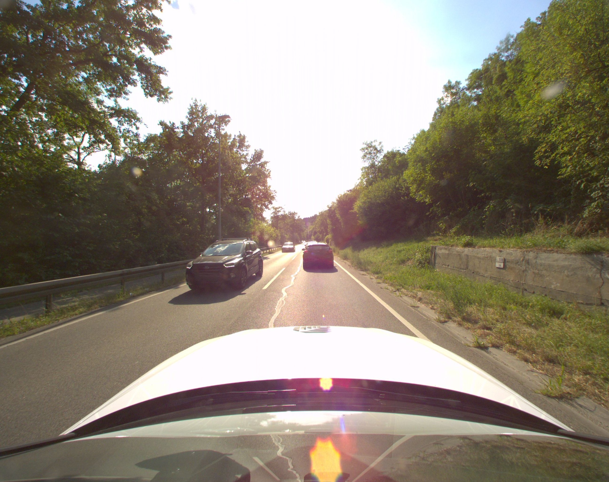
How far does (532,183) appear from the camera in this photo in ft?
28.4

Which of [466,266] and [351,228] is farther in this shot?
[351,228]

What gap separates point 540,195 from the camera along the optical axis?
8836 millimetres

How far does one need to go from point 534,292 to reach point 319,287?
5.15 metres

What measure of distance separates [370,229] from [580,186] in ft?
66.1

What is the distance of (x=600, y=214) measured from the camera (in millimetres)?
6315

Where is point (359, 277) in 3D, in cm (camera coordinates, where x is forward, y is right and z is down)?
(933, 209, 153)

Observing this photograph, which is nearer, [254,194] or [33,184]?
[33,184]

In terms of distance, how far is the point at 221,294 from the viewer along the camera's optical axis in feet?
22.7

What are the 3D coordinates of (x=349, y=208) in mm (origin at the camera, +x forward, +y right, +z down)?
(29434, 5192, -3916)

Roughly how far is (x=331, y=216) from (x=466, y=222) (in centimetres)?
2946

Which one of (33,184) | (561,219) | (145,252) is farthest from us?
(145,252)

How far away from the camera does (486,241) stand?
6.71m

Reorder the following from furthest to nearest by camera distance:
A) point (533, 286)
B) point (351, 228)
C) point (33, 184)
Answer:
point (351, 228) → point (33, 184) → point (533, 286)

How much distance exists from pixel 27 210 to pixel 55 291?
196 inches

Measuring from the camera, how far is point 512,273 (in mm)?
5387

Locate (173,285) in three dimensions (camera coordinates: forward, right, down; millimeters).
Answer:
(8632, -5141, 1727)

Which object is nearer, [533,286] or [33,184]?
[533,286]

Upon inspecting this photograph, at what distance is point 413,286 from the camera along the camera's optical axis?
6.99 m

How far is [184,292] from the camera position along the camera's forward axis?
736 centimetres

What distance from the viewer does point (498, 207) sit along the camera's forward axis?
28.2 ft

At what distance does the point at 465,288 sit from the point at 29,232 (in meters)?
14.1

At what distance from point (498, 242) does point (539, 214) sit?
249cm
